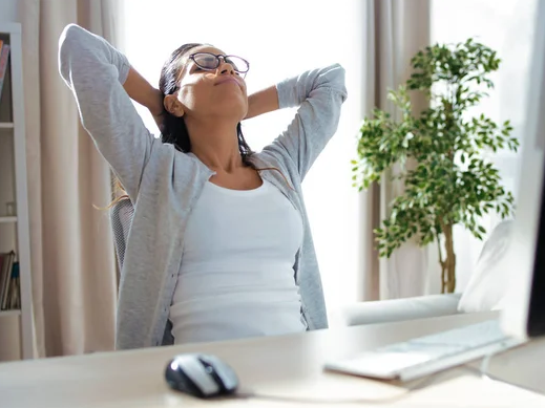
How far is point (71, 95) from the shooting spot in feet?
9.65

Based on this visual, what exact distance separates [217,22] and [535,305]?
2.92 m

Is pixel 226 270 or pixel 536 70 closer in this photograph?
pixel 536 70

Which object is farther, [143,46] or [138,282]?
[143,46]

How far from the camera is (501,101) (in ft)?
12.5

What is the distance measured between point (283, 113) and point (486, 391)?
2738mm

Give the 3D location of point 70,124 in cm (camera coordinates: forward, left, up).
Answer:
(293, 87, 34)

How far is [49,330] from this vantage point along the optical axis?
2969mm

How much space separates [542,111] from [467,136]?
9.23 ft

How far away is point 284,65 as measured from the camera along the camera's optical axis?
341 cm

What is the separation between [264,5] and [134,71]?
1892 millimetres

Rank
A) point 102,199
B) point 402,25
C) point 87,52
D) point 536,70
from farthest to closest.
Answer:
point 402,25, point 102,199, point 87,52, point 536,70

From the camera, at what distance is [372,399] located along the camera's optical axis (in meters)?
0.70

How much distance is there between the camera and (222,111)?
1578 mm

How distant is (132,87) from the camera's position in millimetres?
1633

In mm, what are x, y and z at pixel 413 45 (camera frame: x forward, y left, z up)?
(3655, -748, 843)

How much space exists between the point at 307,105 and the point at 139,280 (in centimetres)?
66

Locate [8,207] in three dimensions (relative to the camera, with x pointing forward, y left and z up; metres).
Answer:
(2.77, 1.07, -0.01)

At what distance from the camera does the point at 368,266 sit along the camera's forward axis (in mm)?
3591

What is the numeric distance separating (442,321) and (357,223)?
243 cm

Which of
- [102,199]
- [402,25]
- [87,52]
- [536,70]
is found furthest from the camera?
[402,25]

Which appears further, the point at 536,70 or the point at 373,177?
the point at 373,177

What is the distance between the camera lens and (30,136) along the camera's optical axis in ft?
9.39
